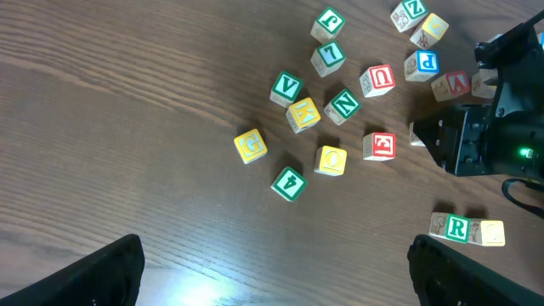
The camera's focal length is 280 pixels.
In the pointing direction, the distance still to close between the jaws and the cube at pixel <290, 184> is twenty centimetres.
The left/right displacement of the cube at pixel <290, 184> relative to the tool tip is two centimetres right.
